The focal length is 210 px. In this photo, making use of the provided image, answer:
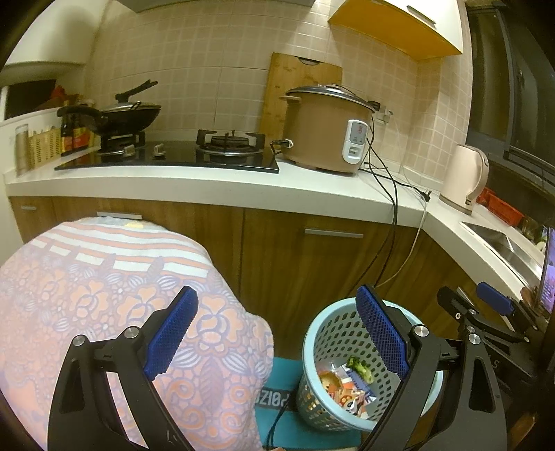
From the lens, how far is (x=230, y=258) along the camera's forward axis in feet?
1.591

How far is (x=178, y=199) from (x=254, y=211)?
0.155 meters

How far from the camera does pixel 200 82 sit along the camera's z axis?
0.725 meters

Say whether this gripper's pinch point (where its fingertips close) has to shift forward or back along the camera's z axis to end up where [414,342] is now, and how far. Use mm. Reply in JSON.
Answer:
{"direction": "back", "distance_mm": 65}

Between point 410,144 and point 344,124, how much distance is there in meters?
0.680

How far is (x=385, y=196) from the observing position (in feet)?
1.512

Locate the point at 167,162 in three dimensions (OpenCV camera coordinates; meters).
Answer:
(-0.256, -0.157, 0.430)

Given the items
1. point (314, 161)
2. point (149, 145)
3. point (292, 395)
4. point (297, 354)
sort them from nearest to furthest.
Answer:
1. point (292, 395)
2. point (314, 161)
3. point (149, 145)
4. point (297, 354)

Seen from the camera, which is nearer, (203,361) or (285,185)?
(203,361)

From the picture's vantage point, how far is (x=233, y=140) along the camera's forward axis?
1.962 feet

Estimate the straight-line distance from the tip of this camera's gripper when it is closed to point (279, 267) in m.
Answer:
0.380

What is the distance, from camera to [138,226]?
14.78 inches

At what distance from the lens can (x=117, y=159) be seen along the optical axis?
44.0cm

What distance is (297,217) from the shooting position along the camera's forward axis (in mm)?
441

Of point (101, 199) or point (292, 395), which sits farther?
point (292, 395)

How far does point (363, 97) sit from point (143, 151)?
0.935 meters

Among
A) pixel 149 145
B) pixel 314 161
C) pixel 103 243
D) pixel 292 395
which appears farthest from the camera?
pixel 149 145

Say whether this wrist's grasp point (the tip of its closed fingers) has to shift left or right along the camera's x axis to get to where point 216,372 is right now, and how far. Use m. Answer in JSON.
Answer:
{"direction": "left", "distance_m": 0.066}

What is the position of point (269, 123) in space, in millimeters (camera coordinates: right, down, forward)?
(-33, -437, 799)

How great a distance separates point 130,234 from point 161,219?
0.084m

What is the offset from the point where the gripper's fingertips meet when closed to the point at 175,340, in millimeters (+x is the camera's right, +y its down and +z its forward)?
(-48, 18, -47)

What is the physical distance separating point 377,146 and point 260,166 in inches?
29.73

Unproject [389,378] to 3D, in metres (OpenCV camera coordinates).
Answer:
(0.257, 0.340, 0.354)

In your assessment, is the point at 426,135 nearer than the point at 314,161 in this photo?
No

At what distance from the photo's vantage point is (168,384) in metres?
0.157

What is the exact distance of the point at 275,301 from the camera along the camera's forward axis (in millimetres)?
564

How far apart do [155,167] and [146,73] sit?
717 mm
